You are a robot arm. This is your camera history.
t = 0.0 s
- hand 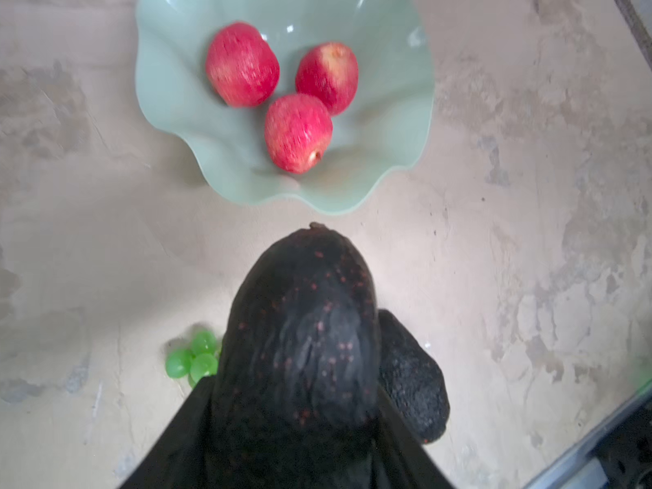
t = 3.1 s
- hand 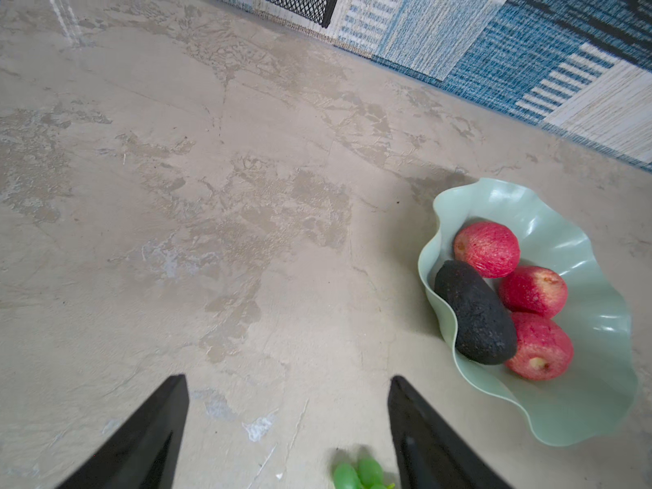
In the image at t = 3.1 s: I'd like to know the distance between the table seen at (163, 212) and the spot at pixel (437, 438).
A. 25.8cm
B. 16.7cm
A. 25.8cm
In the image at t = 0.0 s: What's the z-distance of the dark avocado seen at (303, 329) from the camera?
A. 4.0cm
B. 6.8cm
B. 6.8cm
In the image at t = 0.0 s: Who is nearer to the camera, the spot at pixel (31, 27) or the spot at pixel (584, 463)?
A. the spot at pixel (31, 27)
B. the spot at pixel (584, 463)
A. the spot at pixel (31, 27)
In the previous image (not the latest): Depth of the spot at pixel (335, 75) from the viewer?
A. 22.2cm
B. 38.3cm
A. 22.2cm
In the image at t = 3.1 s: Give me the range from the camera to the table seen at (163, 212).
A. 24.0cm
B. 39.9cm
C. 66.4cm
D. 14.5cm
A. 24.0cm
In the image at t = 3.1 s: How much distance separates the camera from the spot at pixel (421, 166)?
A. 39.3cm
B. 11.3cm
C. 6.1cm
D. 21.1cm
A. 39.3cm
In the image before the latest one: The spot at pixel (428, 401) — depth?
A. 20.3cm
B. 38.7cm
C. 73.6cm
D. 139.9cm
A. 20.3cm
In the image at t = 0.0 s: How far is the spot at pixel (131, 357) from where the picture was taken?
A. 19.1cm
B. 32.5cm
A. 19.1cm
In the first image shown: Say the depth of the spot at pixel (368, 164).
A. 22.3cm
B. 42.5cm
A. 22.3cm
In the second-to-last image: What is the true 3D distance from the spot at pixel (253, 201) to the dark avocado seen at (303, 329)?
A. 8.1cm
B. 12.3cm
B. 12.3cm
